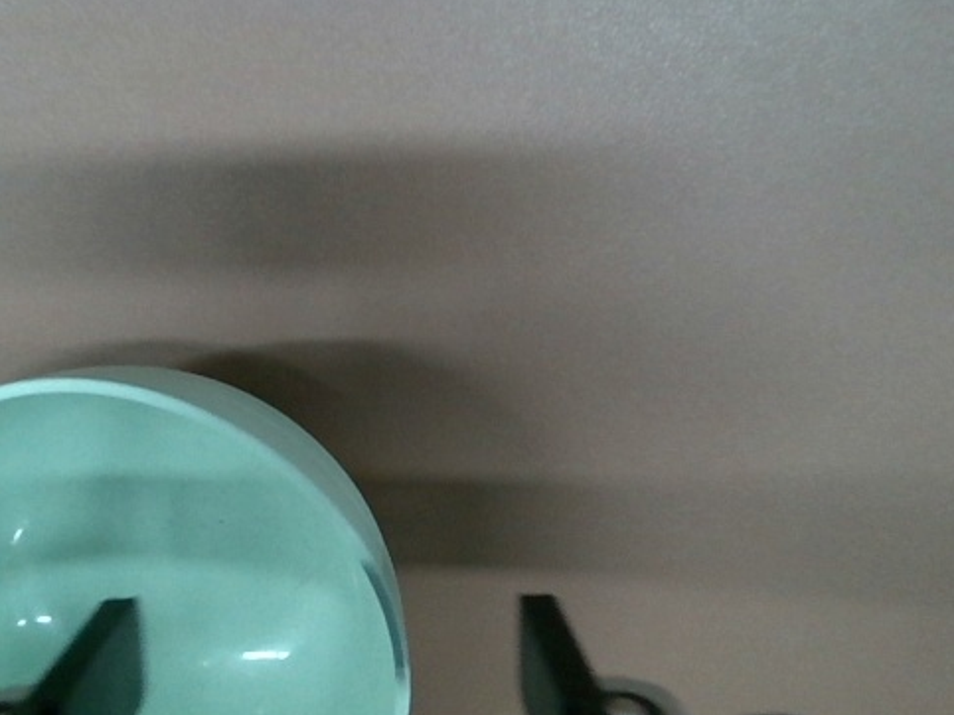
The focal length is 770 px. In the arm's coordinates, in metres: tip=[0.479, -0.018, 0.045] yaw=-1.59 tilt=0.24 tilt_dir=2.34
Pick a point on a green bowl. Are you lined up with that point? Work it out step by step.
Green bowl: at (46, 498)
Where the gripper would land: (372, 503)
Error right in the image ≈ -0.090 m
Error up in the image ≈ 0.002 m
Image right, in the arm's axes = (cos(yaw), sin(yaw)) = (cos(-1.59), sin(-1.59)) = (-0.019, -1.000)
Image up, in the arm's axes = (-sin(yaw), cos(yaw)) = (1.000, -0.019)
Move = error right × image right + error up × image up = -0.090 × (-0.019, -1.000) + 0.002 × (1.000, -0.019) = (0.004, 0.090) m
New position = tip + move = (0.479, -0.018) + (0.004, 0.090) = (0.483, 0.072) m
Length of the move = √(0.004² + 0.090²) = 0.090 m
Lined up (within 0.02 m)? 0.090 ≥ 0.02, so no
